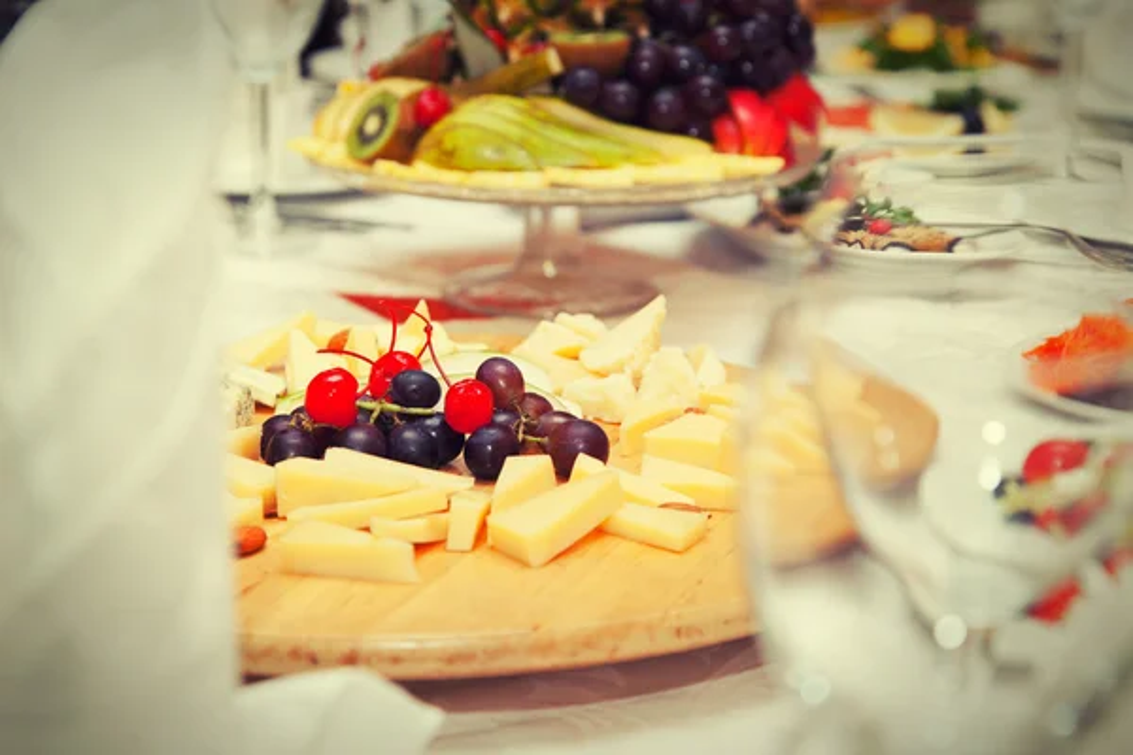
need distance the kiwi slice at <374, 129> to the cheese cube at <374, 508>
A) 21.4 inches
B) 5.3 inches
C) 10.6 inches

A

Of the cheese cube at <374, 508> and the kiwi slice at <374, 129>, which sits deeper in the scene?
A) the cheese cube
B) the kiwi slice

B

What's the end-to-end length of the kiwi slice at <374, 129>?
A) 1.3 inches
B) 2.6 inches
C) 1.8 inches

C

